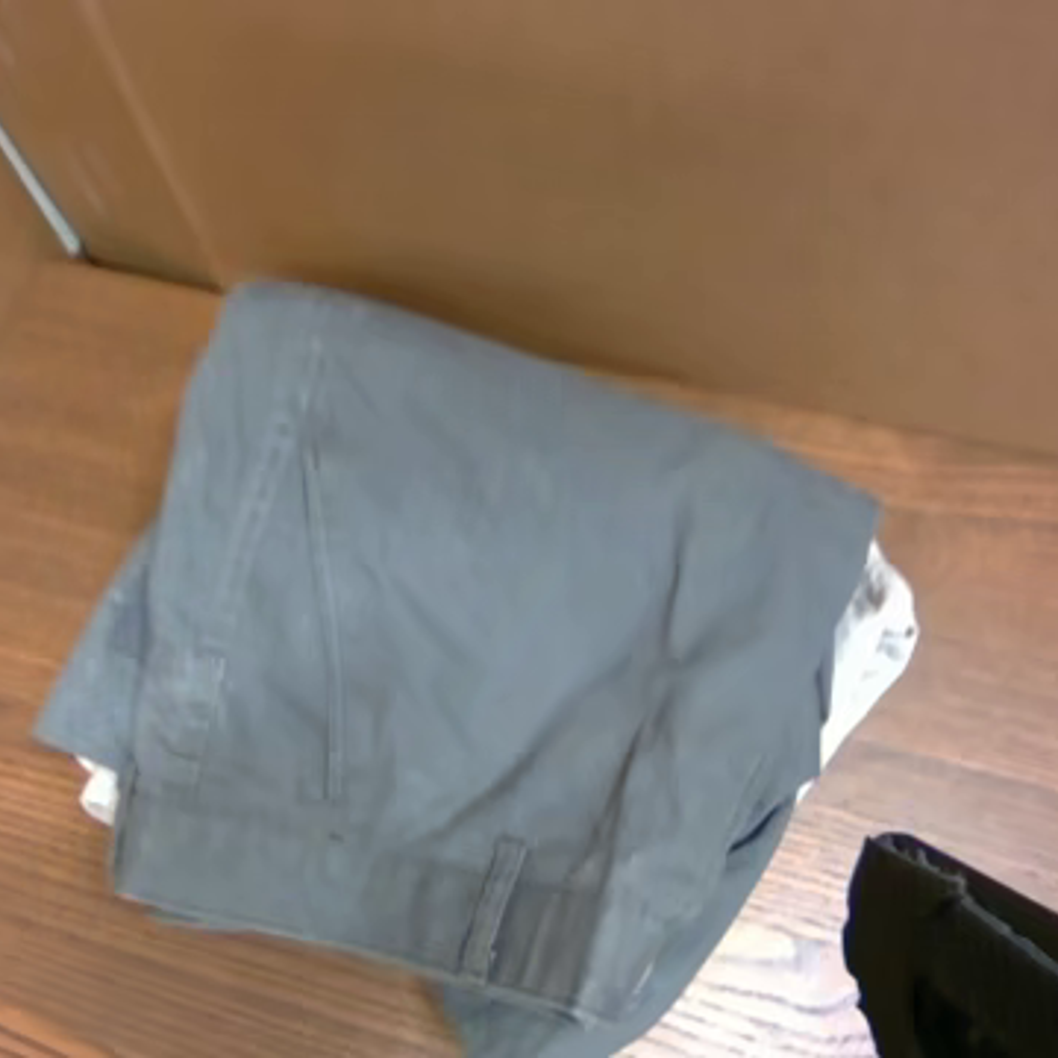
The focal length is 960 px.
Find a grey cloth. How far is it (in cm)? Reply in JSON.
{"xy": [439, 689], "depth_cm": 35.7}
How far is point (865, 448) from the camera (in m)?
0.480
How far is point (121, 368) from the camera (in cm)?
53.9
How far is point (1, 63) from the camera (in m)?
0.438
